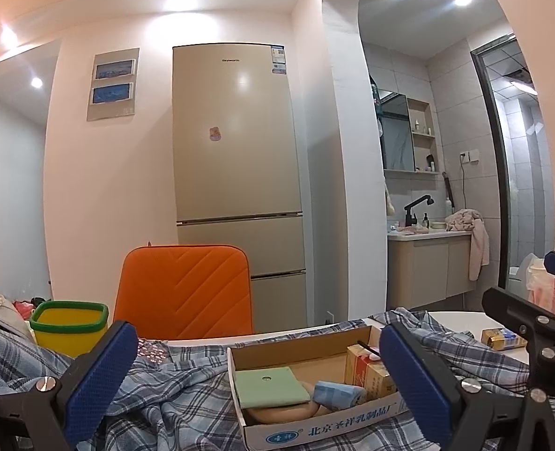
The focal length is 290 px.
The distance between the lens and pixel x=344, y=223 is 1.393m.
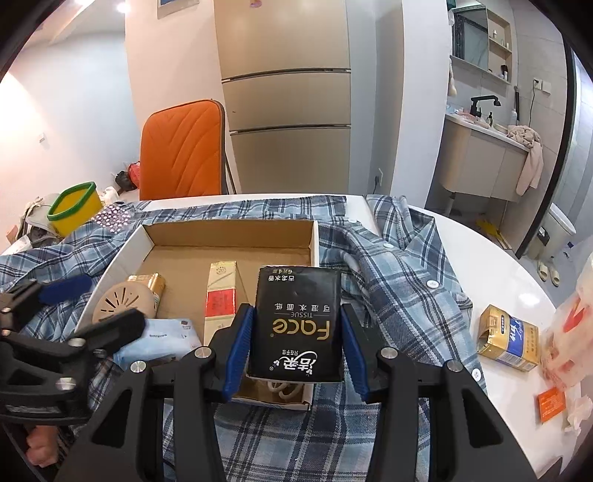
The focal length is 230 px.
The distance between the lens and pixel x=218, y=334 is 0.089m.
